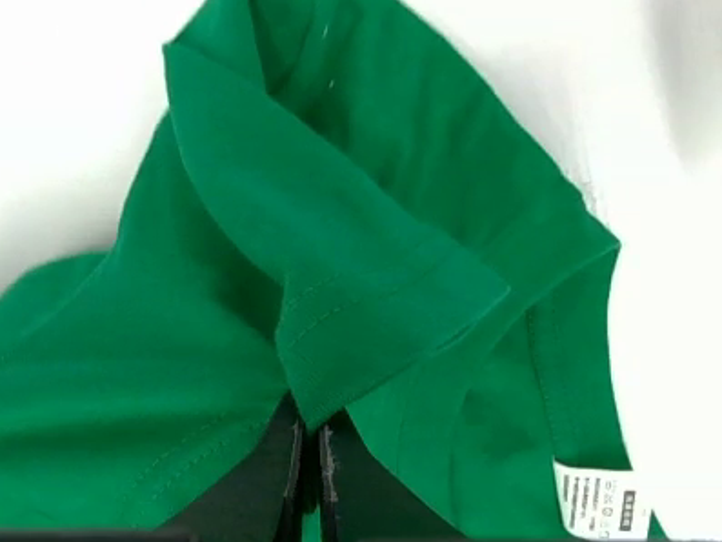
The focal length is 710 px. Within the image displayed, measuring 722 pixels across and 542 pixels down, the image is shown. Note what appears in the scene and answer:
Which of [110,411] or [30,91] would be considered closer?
[110,411]

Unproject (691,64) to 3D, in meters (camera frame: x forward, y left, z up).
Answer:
(0.236, -0.105, 0.065)

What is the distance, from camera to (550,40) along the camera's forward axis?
241mm

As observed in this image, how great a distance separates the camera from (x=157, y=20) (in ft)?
0.849

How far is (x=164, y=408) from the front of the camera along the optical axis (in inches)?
7.94

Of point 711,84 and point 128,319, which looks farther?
point 711,84

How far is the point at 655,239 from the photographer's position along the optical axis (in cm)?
24.2

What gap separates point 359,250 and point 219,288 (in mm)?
48

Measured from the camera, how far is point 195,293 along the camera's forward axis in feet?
0.637

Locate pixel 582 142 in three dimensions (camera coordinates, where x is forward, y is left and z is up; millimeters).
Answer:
(242, -73, 42)

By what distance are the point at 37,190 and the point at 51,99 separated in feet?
0.114

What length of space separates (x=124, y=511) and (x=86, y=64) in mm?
162

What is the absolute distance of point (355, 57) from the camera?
0.226 m

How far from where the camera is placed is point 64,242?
272 millimetres

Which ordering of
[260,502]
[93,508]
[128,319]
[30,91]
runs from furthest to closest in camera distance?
[30,91]
[93,508]
[128,319]
[260,502]

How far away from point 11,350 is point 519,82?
0.604 ft

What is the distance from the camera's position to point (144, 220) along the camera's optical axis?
0.646 feet

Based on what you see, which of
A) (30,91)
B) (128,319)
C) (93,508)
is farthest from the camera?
(30,91)

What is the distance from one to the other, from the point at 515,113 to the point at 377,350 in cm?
12.4

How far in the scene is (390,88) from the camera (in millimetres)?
226

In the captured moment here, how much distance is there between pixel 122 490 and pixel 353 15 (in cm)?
16.7

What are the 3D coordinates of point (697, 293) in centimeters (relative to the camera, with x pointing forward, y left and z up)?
(24.2, -11.1, -0.8)

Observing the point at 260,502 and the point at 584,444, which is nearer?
the point at 260,502
